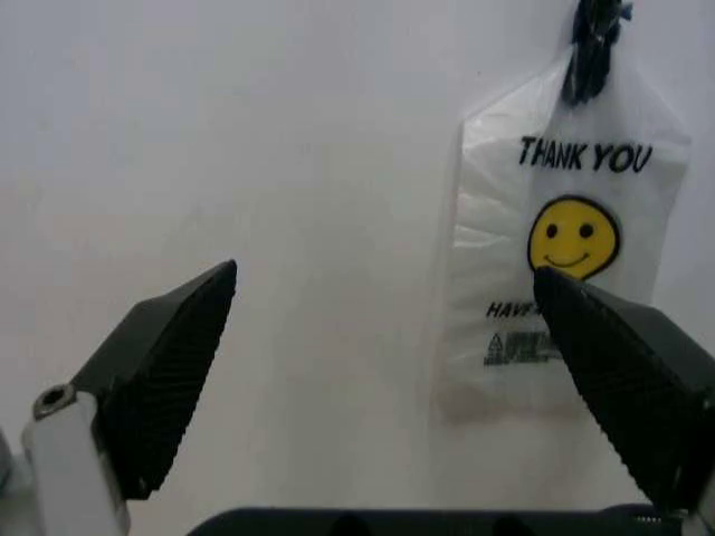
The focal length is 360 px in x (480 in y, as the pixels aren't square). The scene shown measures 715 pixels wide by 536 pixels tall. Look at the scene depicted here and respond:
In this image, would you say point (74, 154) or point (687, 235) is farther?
point (687, 235)

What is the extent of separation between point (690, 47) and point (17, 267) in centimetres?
81.1

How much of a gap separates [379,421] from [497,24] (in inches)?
15.55

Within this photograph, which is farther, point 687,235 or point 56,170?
point 687,235

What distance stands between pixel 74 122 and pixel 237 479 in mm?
380

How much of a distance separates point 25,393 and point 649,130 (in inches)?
31.40

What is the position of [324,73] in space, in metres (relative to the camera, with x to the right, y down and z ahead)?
(-0.033, -0.162, 0.396)

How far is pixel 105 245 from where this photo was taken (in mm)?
413

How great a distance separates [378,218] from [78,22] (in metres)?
0.35

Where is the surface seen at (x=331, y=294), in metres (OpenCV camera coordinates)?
(-0.029, 0.022, 0.450)

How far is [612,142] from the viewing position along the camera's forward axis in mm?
428

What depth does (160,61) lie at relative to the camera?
0.38 meters

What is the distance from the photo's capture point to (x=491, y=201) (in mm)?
418

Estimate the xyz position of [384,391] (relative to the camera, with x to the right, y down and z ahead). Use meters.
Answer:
(0.041, 0.122, 0.486)

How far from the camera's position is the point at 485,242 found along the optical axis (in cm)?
42.8

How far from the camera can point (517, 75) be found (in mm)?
416

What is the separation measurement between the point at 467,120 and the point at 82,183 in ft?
1.43

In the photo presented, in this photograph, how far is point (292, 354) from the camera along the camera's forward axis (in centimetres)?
46.3

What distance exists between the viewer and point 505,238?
1.406ft

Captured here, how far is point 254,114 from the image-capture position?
0.40 m
